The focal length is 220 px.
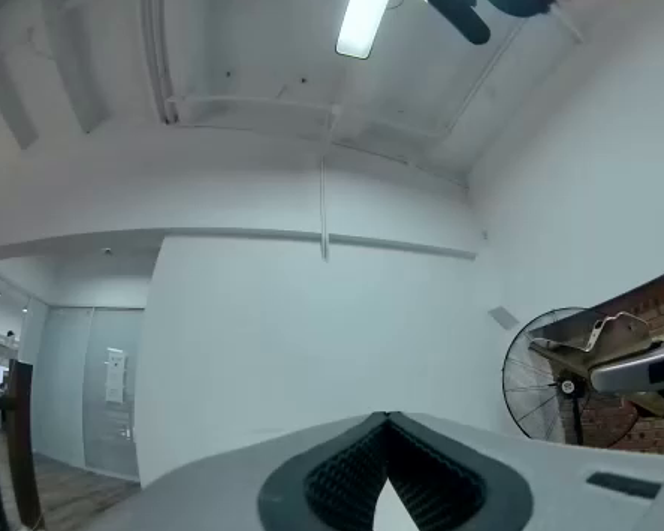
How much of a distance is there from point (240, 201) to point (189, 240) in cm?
40.7

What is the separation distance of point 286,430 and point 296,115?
2.392 metres

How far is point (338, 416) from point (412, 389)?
443 millimetres

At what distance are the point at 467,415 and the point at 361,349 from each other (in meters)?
0.809

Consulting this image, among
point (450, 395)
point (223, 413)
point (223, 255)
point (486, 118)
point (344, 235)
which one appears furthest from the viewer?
point (486, 118)

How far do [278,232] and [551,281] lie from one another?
1.859 metres

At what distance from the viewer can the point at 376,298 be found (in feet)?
4.472

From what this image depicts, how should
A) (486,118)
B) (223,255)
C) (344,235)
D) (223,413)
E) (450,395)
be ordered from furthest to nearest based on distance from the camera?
(486,118) → (344,235) → (223,255) → (450,395) → (223,413)

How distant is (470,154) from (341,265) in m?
1.857

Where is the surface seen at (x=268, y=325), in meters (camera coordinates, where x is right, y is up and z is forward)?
(-0.346, -0.310, 1.188)

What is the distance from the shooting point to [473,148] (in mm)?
1931

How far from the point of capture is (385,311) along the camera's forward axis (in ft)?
4.342

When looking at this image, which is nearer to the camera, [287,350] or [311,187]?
[287,350]

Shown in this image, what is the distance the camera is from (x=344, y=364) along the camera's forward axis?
1.132 m

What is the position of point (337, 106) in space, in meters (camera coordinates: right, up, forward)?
(-0.005, 1.210, 1.603)

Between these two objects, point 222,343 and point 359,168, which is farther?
point 359,168

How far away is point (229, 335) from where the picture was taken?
1.133 m

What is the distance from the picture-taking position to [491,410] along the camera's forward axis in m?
1.045

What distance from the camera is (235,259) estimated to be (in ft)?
4.469

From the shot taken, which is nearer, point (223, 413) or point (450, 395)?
point (223, 413)

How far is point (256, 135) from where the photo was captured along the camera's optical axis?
190.8 cm

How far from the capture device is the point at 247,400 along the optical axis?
3.219 feet

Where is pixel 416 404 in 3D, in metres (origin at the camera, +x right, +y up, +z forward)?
(0.451, -0.778, 1.047)
